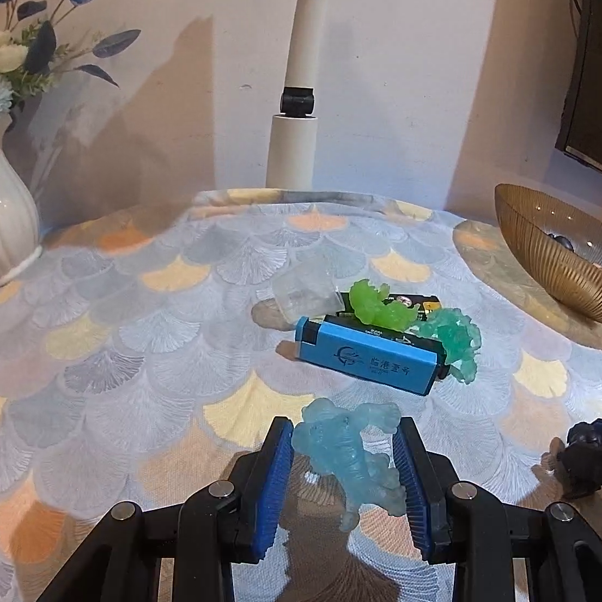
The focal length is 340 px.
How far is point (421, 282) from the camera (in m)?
0.269
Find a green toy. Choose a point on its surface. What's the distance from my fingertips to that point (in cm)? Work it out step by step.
Where the fingertips would meet: pixel (339, 427), depth ~ 13.1 cm
Green toy: pixel (366, 299), depth ~ 20.4 cm
Ahead = object depth - fingertip depth = 20.4 - 13.1 = 7.3 cm
Right of the fingertips ~ 1.6 cm
Down from the fingertips ~ -6.0 cm
Total distance = sqrt(ahead**2 + right**2 + down**2) = sqrt(7.3**2 + 1.6**2 + (-6.0)**2) = 9.6 cm
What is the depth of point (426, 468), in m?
0.086
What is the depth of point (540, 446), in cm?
16.3
